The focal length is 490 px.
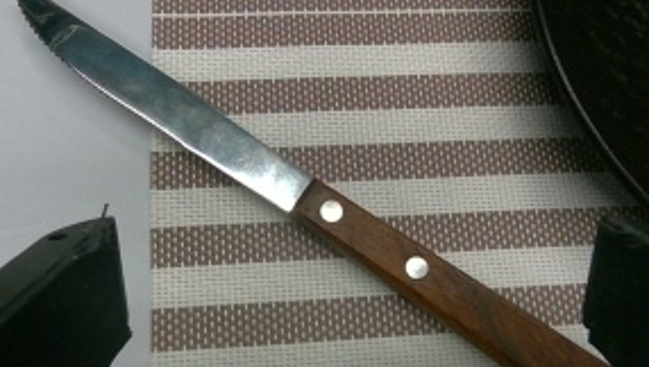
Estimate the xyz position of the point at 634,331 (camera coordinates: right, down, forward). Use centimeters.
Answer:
(5.1, 2.5, 8.1)

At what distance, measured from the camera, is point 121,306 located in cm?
9.0

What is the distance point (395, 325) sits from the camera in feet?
0.454

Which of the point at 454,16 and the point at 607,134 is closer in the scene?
the point at 607,134

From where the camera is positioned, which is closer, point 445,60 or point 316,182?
point 316,182

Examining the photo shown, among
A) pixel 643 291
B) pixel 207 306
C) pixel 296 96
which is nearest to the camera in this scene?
pixel 643 291

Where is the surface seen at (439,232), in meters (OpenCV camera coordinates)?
(0.034, 0.015, 0.147)

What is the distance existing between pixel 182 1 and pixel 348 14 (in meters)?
0.055

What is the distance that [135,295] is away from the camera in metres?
0.135

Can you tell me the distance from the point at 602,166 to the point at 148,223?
0.463 feet

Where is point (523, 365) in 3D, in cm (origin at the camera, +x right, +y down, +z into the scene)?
(5.2, 4.8, 12.7)

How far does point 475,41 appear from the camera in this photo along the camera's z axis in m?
0.166

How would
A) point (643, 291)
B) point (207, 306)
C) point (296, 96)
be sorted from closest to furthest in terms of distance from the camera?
1. point (643, 291)
2. point (207, 306)
3. point (296, 96)

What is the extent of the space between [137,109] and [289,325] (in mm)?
76

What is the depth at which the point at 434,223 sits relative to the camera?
0.148 metres

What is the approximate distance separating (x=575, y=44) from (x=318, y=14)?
7.9cm

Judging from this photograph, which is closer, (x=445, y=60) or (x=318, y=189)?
(x=318, y=189)

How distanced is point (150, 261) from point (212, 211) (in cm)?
2.2

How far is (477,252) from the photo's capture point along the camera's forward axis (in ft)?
0.479

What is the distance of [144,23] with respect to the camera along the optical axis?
15.9cm

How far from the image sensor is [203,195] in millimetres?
145

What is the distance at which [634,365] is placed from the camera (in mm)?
82

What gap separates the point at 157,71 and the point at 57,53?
0.031 m
